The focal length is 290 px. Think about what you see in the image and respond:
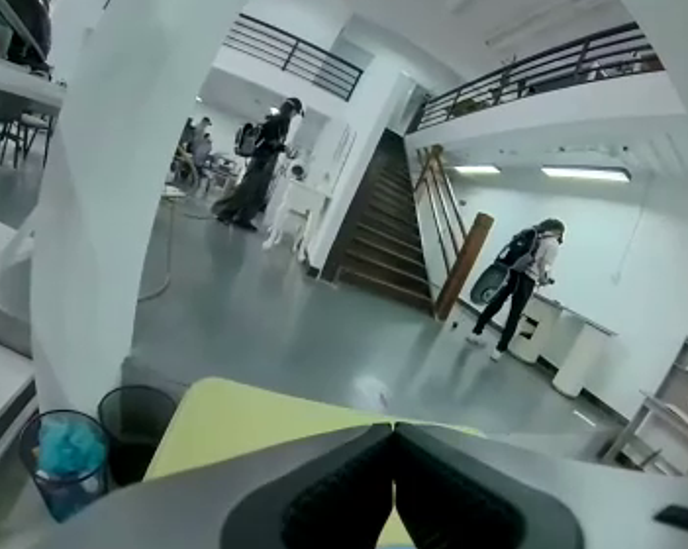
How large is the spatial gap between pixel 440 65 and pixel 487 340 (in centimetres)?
605.9

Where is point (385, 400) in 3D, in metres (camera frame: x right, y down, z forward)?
(0.180, 0.583, 1.294)

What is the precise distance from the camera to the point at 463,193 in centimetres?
505.4

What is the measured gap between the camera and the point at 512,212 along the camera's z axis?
388.0 cm

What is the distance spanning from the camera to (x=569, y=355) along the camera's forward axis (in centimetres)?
225.7

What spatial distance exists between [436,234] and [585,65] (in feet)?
9.041

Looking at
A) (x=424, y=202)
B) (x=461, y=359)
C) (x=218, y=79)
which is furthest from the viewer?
(x=218, y=79)

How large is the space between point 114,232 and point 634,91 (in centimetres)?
320.2

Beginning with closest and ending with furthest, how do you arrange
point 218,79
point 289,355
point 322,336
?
point 289,355
point 322,336
point 218,79

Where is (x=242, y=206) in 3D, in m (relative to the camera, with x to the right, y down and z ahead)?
(-1.157, -0.759, 3.297)

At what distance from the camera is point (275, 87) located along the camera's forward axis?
5278 mm

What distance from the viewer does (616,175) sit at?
2103 millimetres

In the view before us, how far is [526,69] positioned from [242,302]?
14.521 feet

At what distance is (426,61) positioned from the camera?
18.473 ft

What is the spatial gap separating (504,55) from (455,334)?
19.986 ft

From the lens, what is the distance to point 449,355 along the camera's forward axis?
2.128 m

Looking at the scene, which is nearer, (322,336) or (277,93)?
(322,336)

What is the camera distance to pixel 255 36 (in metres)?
5.124

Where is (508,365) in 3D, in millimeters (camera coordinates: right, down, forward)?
(1529, 867, 2458)

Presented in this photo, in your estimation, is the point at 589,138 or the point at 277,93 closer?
the point at 589,138

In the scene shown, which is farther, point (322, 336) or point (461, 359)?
point (461, 359)

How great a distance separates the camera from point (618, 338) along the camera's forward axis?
7.033ft

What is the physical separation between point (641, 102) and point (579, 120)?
610 millimetres
